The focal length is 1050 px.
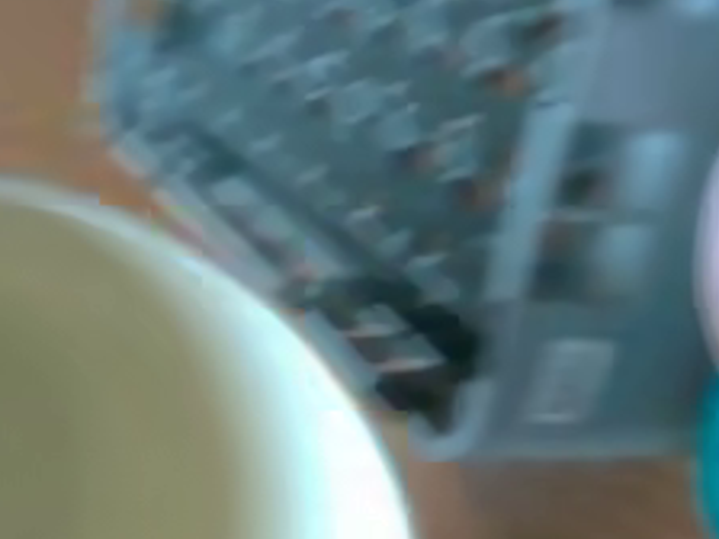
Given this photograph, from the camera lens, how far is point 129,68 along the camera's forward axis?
0.792 m

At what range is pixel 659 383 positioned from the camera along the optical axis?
387mm

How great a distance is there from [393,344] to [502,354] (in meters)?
0.106

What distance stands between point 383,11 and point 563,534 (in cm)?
28.3

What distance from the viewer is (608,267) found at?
0.358 metres

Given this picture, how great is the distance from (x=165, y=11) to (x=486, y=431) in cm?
52.2

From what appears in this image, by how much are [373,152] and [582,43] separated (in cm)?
25.2

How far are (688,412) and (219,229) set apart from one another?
28.2cm

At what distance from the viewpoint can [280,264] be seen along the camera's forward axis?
1.734 ft

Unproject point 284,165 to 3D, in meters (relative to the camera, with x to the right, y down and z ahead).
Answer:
(-0.047, -0.062, 0.646)

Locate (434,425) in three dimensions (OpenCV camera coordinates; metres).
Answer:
(0.027, 0.058, 0.384)

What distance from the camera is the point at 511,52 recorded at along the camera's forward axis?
47.8 cm

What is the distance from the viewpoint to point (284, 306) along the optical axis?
1.602 ft

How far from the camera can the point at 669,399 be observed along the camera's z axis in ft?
1.289

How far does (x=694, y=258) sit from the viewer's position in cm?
37.1

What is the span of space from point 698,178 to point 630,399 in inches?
3.27

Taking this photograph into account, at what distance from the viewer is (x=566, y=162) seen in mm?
334

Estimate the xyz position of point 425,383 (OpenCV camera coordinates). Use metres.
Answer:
(0.026, 0.046, 0.417)
